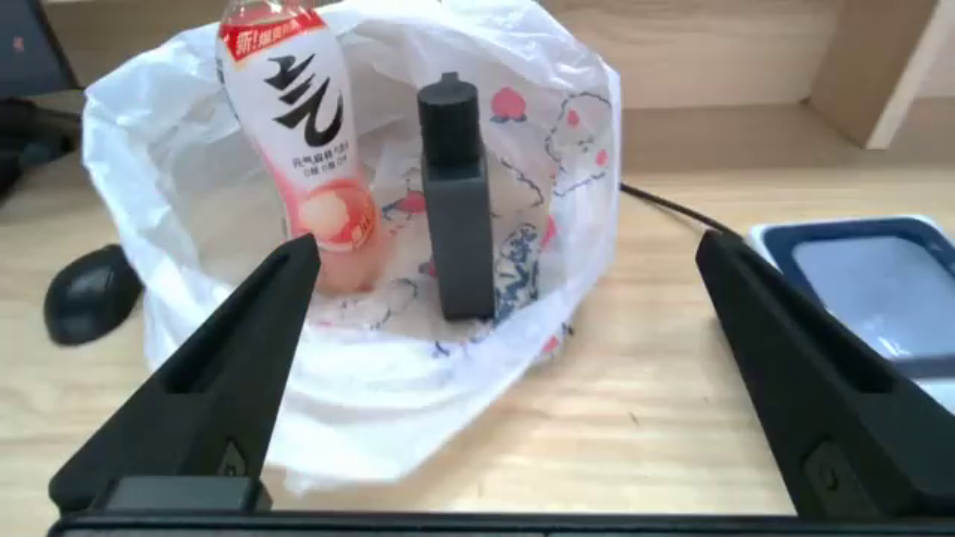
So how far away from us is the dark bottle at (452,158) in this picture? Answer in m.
0.260
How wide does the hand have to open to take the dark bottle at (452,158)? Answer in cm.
3.4
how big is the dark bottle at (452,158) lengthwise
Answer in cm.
14.9
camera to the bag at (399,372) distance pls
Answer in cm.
26.5
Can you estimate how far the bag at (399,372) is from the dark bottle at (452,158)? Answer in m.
0.118
